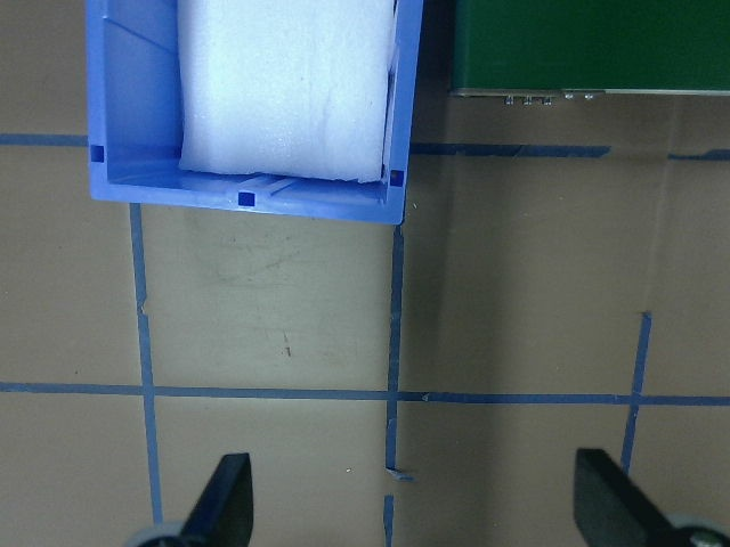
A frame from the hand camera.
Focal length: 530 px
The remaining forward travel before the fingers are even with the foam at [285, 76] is 28.2 centimeters.
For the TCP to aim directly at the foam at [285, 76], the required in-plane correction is 8.0 centimeters to the left and 18.5 centimeters up.
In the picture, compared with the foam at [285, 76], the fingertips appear lower.
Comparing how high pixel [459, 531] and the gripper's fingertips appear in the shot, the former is lower.
